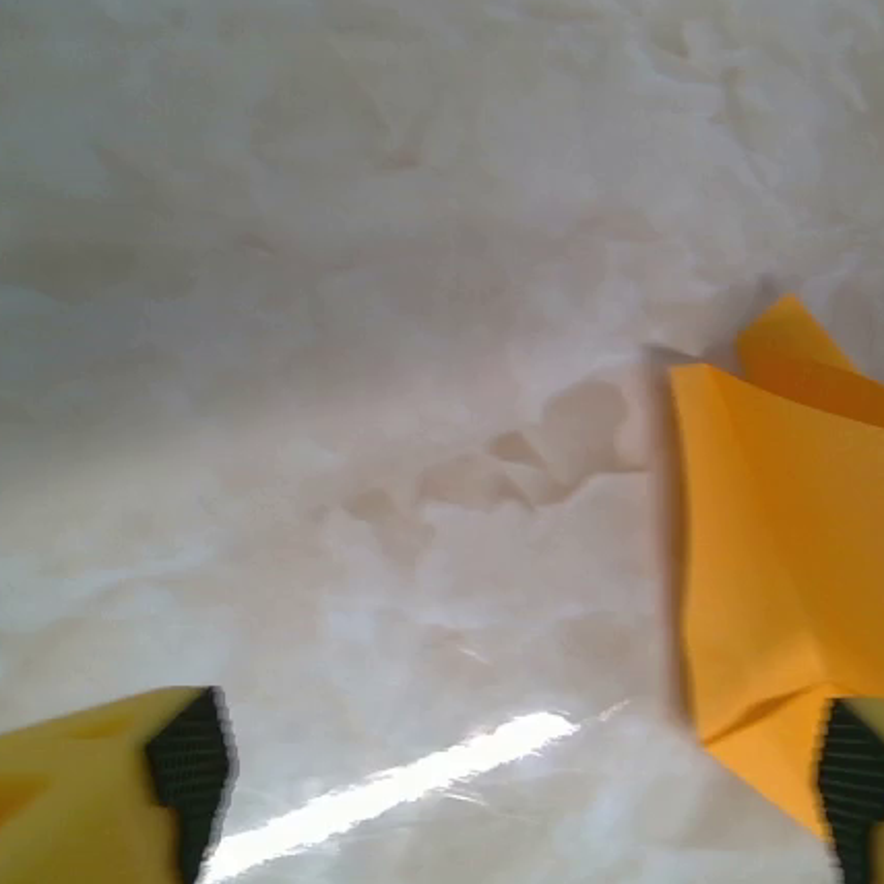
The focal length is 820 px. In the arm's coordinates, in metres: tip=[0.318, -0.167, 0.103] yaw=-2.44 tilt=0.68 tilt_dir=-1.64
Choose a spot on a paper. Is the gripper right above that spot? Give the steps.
Paper: pixel (845, 500)
Going straight down, the gripper lands at: (313, 601)
Offset right in the image ≈ 0.121 m
Offset up in the image ≈ 0.021 m
Image right, in the arm's axes = (cos(yaw), sin(yaw)) = (cos(-2.44), sin(-2.44)) = (-0.764, -0.645)
Image up, in the arm's axes = (-sin(yaw), cos(yaw)) = (0.645, -0.764)
Move = offset right × image right + offset up × image up = 0.121 × (-0.764, -0.645) + 0.021 × (0.645, -0.764) = (-0.079, -0.094) m
Target = tip + move = (0.318, -0.167) + (-0.079, -0.094) = (0.239, -0.261) m
Length of the move = √((-0.079)² + (-0.094)²) = 0.123 m
Lined up (within 0.02 m)? 0.123 ≥ 0.02, so no
